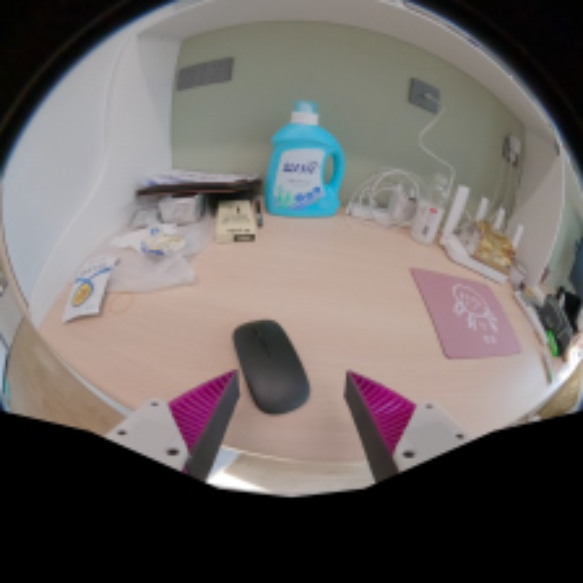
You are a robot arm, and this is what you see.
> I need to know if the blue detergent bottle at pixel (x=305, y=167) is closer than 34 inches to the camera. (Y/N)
Y
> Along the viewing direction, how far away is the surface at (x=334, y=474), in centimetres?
About 68.4 centimetres from the camera.
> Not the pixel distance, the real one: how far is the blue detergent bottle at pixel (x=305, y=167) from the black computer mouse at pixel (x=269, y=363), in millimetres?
Best guess: 402 millimetres.
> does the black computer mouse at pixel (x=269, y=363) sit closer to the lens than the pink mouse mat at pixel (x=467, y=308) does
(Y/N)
Y
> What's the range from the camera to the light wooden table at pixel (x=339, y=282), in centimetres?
Around 34.8 centimetres.
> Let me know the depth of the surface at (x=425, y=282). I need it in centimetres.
About 37.3 centimetres from the camera.
